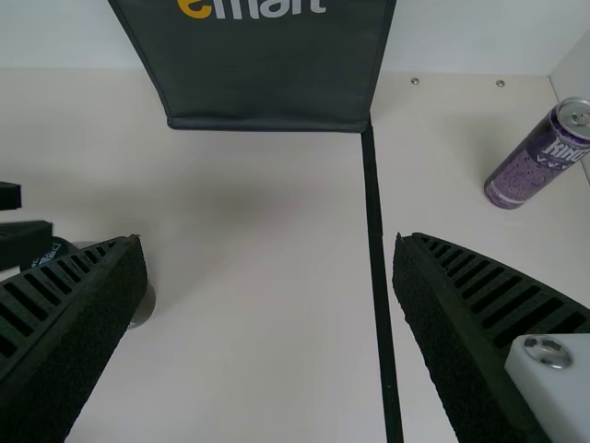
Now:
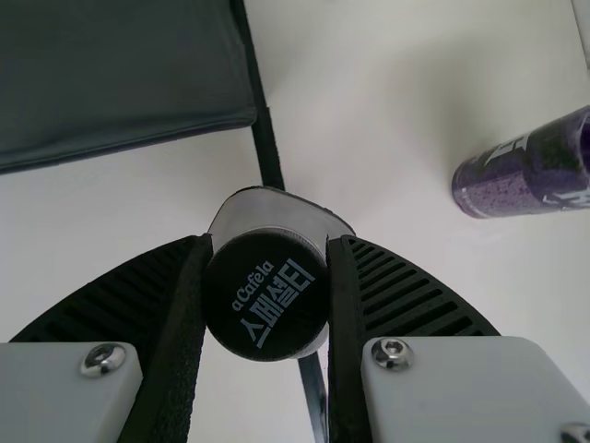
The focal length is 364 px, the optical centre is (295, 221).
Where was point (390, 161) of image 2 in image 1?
[444, 167]
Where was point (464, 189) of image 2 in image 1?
[492, 181]
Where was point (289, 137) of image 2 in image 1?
[382, 143]
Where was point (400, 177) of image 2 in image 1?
[450, 176]
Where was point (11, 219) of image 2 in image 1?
[207, 154]
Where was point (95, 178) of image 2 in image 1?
[262, 142]
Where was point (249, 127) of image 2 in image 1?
[359, 134]
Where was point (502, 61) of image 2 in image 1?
[518, 128]
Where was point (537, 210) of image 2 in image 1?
[537, 175]
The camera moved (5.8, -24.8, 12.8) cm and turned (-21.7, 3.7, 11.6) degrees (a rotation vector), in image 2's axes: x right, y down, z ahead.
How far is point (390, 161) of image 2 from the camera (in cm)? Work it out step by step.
In image 1: (444, 167)
Lens distortion: small
Without the rotation = (444, 167) rotated by (21.7, -3.7, -11.6) degrees = (407, -19)
Parallax in y = -19 - 161 = -180 px
Pixels from centre = -19 - 221 = -240 px
Depth = (focal length * move down - pixels from centre * move ahead) / parallax = (364 * (-24.8) - (-240) * 12.8) / (-180) = (-9027.2 - (-3072)) / (-180) = -5955.2 / (-180) = 33.1 cm
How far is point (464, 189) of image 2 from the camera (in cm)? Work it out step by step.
In image 1: (492, 181)
Lens distortion: small
Without the rotation = (492, 181) rotated by (21.7, -3.7, -11.6) degrees = (460, -11)
Parallax in y = -11 - 189 = -200 px
Pixels from centre = -11 - 221 = -232 px
Depth = (focal length * move down - pixels from centre * move ahead) / parallax = (364 * (-24.8) - (-232) * 12.8) / (-200) = (-9027.2 - (-2969.6)) / (-200) = -6057.6 / (-200) = 30.3 cm
